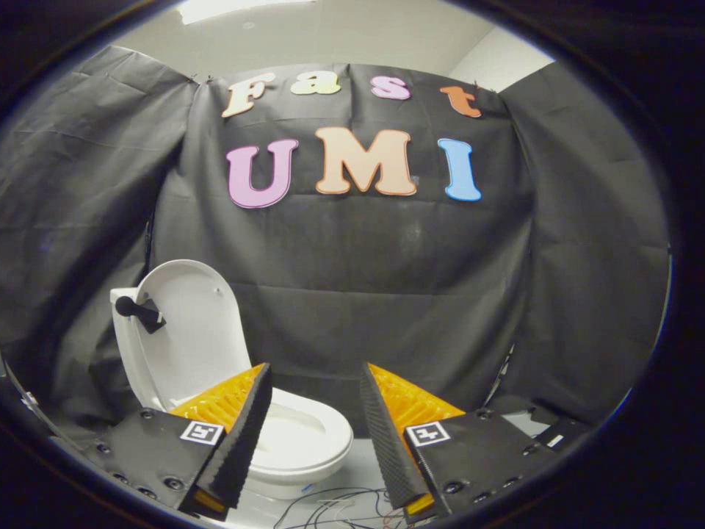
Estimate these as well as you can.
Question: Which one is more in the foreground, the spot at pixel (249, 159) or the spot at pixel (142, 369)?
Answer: spot at pixel (142, 369)

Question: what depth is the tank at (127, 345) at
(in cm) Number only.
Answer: 30

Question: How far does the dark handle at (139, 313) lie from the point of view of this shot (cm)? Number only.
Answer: 32

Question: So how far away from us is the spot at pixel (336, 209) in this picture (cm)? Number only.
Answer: 79

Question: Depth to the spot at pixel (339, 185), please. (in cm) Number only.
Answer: 78

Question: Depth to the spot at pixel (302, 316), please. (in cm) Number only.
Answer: 83

